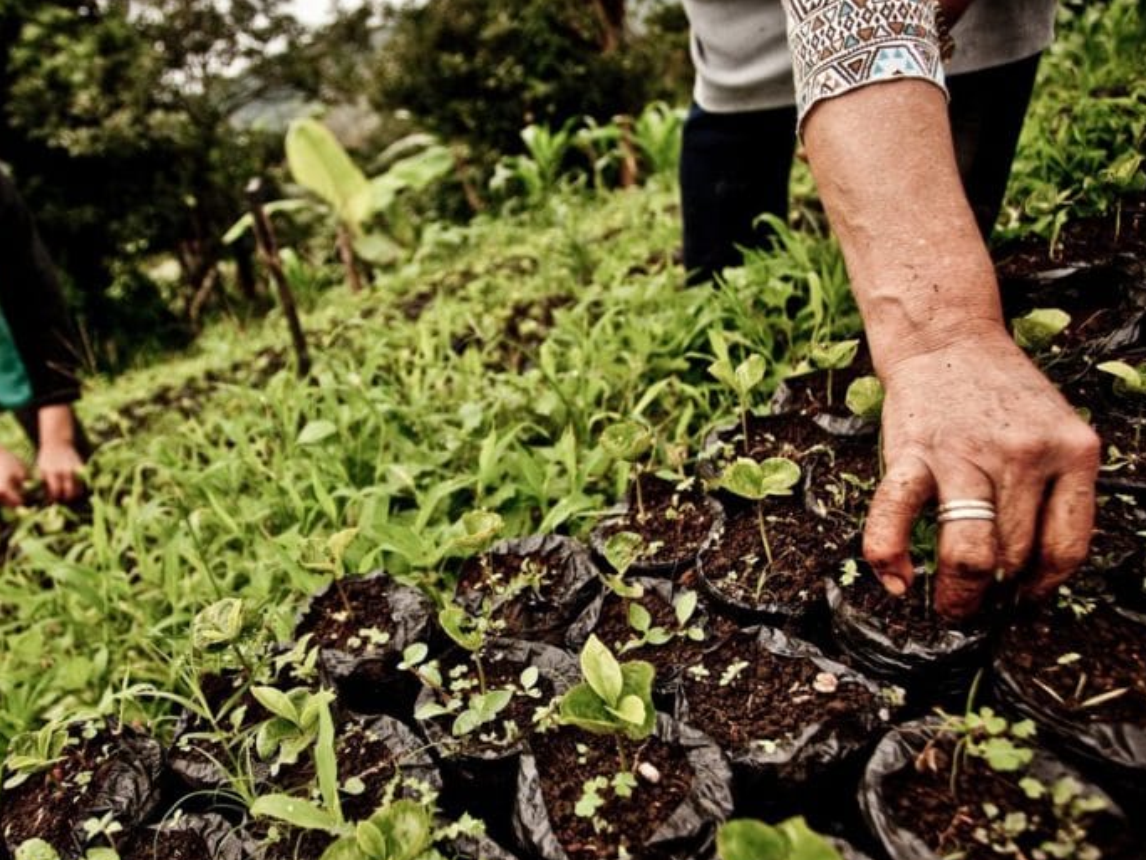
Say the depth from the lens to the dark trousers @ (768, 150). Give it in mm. 909 mm
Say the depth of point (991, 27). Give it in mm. 754 mm
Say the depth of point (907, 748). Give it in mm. 471 mm
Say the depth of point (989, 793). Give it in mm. 448 mm
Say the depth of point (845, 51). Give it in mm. 540 mm
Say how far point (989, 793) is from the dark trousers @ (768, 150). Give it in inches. 28.0 in
